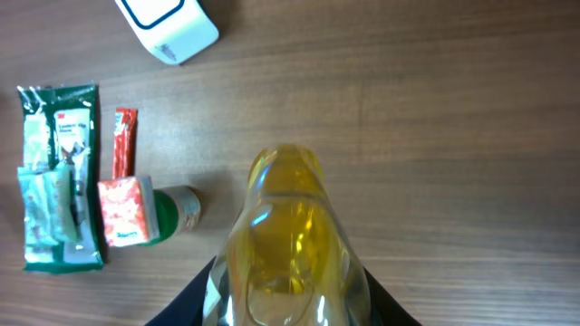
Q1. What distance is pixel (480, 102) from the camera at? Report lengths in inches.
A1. 13.5 inches

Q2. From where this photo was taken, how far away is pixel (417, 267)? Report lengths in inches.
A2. 14.2 inches

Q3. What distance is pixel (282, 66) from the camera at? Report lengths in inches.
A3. 15.5 inches

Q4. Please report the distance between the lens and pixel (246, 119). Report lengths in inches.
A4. 15.9 inches

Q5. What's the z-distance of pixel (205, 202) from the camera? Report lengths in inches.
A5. 16.5 inches

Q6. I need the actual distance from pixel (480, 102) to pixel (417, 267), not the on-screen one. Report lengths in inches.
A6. 8.4 inches

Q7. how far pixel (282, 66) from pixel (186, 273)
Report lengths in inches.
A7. 12.8 inches

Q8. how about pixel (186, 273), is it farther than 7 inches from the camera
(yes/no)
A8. yes

